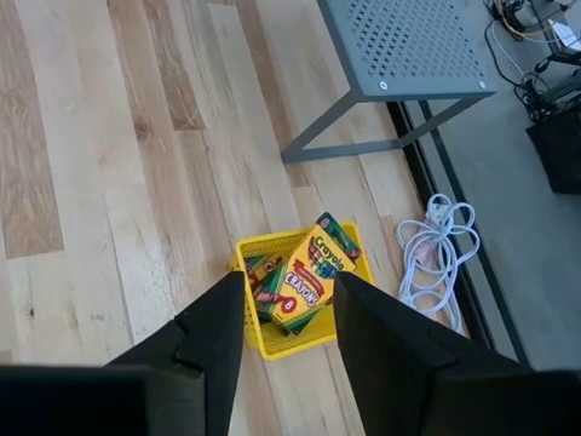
the spot at 569,126/the yellow bin near 254,262 closer to camera ... yellow bin near 254,262
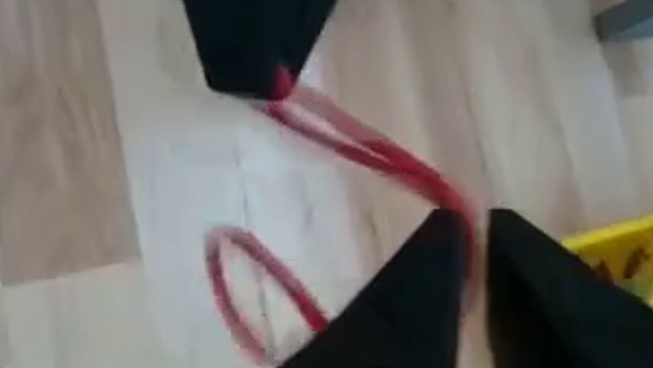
the spot at 501,227/the spot at 29,303 closer to camera ... spot at 501,227
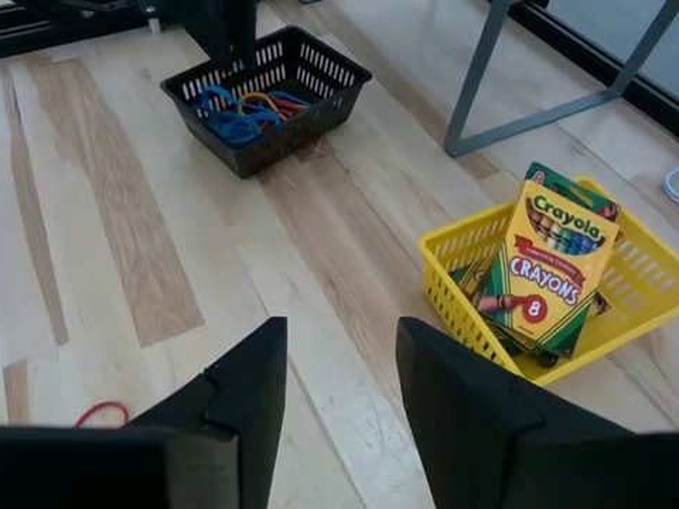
the yellow bin near 638,283/the spot at 102,31 closer to camera ... yellow bin near 638,283
